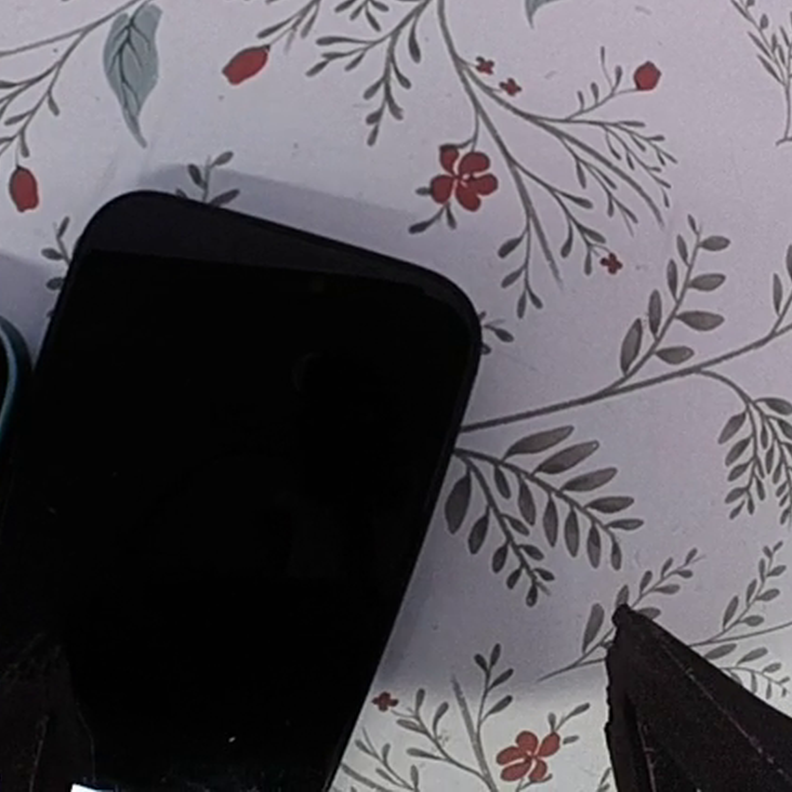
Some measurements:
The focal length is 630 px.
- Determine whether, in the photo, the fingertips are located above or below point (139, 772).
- Above.
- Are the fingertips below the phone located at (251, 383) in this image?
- Yes.
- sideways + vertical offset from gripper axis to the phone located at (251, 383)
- Left by 14 mm and up by 39 mm.
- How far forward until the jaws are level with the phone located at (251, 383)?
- Roughly 25 mm.
